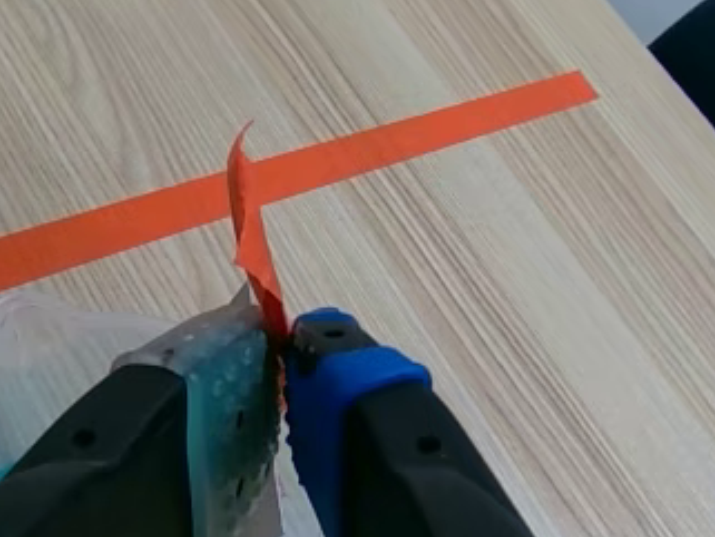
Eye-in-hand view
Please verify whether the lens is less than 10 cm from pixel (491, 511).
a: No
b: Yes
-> b
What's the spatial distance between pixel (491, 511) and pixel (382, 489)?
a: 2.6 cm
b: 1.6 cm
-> b
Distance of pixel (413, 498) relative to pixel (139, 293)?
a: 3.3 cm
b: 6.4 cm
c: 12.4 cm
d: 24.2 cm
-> d
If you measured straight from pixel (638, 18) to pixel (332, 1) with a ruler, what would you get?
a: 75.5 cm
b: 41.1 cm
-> a
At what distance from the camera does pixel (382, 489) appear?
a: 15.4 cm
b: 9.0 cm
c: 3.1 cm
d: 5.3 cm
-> b
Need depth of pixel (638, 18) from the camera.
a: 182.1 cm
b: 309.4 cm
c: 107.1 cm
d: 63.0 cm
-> c
